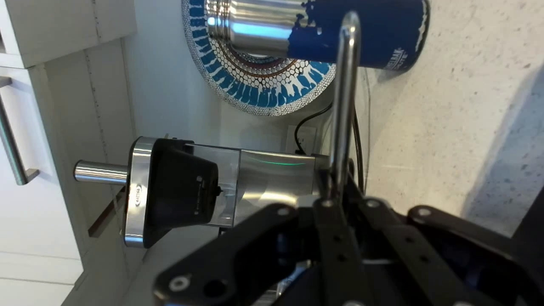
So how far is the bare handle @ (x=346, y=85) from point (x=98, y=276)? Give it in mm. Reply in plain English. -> Point (x=98, y=276) lies at a distance from the bare handle @ (x=346, y=85) of about 804 millimetres.
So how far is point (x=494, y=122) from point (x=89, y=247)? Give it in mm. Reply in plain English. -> Point (x=89, y=247) lies at a distance from point (x=494, y=122) of about 750 millimetres.
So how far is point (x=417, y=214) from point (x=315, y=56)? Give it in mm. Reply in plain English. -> Point (x=315, y=56) lies at a distance from point (x=417, y=214) of about 219 millimetres.
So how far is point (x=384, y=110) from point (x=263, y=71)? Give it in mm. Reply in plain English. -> Point (x=263, y=71) lies at a distance from point (x=384, y=110) of about 391 millimetres.
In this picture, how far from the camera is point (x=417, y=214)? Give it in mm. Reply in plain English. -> From where the picture was taken, point (x=417, y=214) is about 118 millimetres away.
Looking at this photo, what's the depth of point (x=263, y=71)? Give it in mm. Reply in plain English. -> The camera is separated from point (x=263, y=71) by 711 millimetres.
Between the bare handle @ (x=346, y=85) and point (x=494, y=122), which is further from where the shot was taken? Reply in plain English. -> Of point (x=494, y=122) and the bare handle @ (x=346, y=85), the one sitting further away is point (x=494, y=122).
